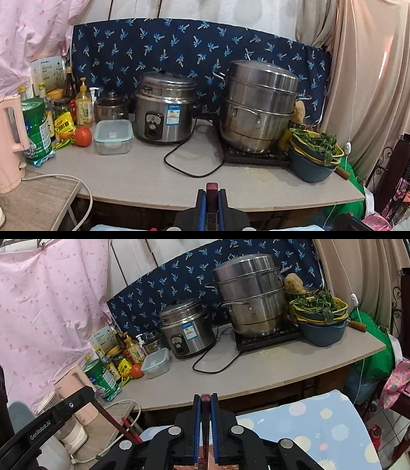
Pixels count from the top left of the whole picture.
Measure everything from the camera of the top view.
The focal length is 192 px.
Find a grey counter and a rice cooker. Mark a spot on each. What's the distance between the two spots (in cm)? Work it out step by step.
Grey counter: pixel (155, 173), depth ≈ 58.0 cm
Rice cooker: pixel (164, 110), depth ≈ 66.3 cm
Difference across the image ≈ 21.0 cm
Depth difference = 66.3 - 58.0 = 8.3 cm
Straight-line distance = sqrt(difference across the image^2 + depth difference^2) = sqrt(21.0^2 + 8.3^2) = 22.6 cm
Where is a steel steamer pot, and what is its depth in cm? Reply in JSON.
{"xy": [258, 104], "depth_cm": 61.8}
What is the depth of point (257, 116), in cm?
62.3
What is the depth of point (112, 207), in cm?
50.8
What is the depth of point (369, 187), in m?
1.003
